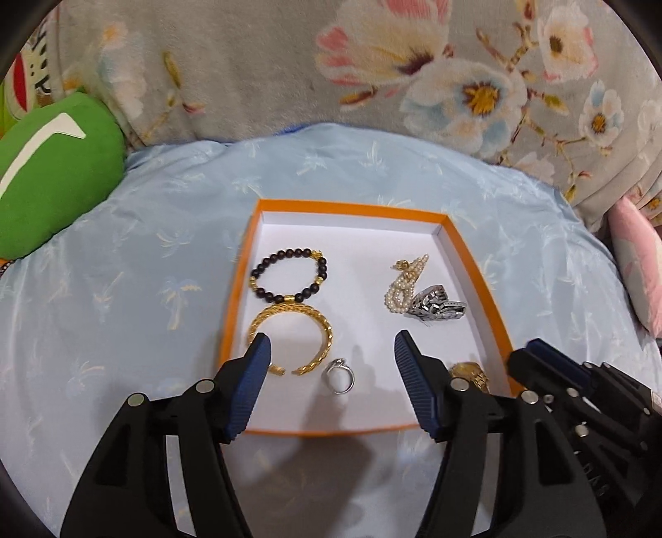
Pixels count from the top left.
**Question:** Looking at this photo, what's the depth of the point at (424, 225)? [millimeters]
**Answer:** 273mm

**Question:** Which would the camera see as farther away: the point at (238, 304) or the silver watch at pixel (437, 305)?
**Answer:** the silver watch at pixel (437, 305)

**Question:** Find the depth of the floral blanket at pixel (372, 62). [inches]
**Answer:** 10.5in

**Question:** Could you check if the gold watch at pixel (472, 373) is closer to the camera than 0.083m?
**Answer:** nope

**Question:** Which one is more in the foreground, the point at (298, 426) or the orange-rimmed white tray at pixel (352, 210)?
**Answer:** the point at (298, 426)

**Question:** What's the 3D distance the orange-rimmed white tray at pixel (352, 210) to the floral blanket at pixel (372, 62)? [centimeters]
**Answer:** 23.1cm

